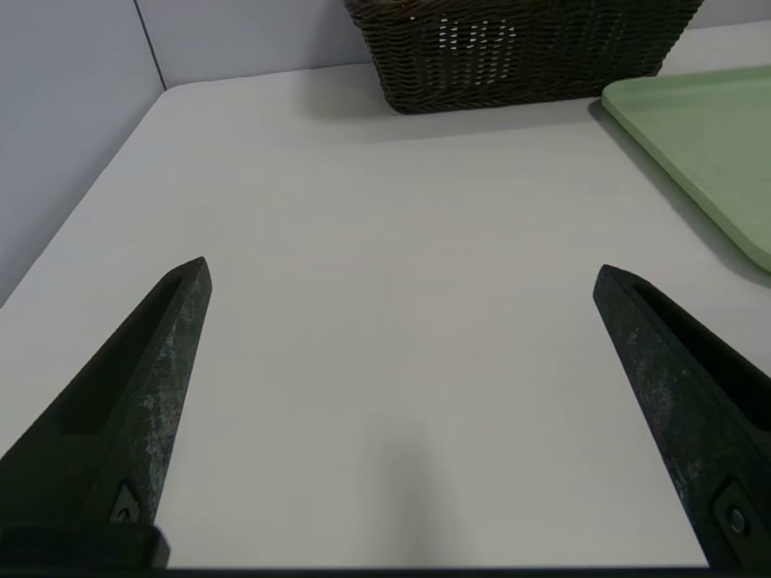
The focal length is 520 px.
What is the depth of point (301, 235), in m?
0.332
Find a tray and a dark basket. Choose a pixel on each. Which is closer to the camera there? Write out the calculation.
Tray: pixel (756, 152), depth ≈ 34.6 cm
Dark basket: pixel (523, 56), depth ≈ 41.4 cm
Comparison: 34.6 < 41.4
Closer to the camera: tray
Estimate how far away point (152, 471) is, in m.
0.086
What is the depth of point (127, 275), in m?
0.319
